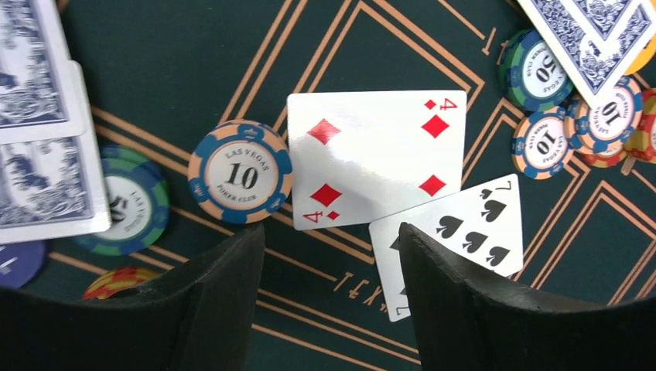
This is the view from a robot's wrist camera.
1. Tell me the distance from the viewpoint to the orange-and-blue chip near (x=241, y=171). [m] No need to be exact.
About 0.13 metres.
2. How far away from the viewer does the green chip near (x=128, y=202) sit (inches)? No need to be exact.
About 5 inches.
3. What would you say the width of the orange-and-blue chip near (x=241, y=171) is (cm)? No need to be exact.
About 4 centimetres.
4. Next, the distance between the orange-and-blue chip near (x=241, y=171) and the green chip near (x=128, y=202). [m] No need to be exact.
About 0.05 metres.
